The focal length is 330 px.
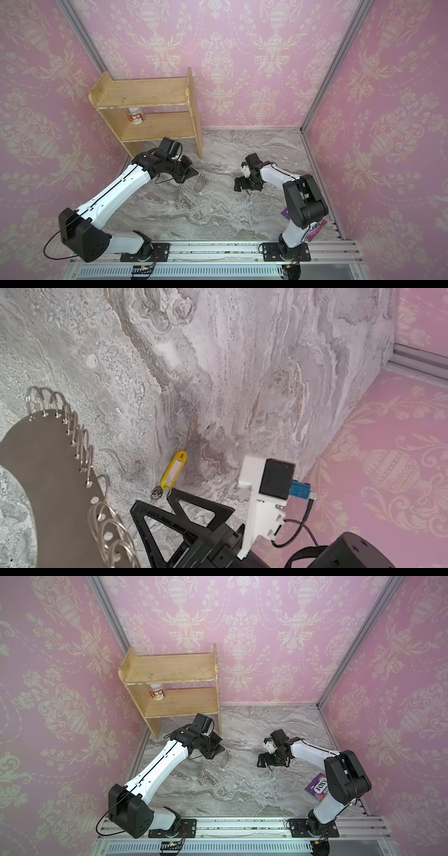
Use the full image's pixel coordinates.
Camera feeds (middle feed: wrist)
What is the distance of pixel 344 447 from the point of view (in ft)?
2.690

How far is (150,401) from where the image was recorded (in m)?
0.323

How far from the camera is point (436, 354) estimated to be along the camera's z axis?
31.44 inches

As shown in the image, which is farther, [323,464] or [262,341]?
[323,464]

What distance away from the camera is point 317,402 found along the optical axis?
62.7 centimetres

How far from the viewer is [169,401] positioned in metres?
0.344

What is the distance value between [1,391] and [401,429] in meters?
0.773

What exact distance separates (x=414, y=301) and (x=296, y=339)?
0.338 metres

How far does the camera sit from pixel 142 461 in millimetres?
346

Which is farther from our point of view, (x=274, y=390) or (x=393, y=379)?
(x=393, y=379)

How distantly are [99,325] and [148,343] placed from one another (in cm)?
5.1

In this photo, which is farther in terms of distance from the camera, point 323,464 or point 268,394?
point 323,464

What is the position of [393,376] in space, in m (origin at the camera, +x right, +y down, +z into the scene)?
(0.342, -0.094, 0.848)

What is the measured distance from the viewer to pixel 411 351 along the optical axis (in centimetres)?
81.8

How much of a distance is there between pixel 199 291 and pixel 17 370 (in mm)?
175

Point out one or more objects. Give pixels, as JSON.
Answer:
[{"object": "keyring", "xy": [31, 559]}]

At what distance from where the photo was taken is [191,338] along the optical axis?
335 millimetres

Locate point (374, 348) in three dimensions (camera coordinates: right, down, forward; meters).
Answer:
(0.251, -0.124, 0.705)
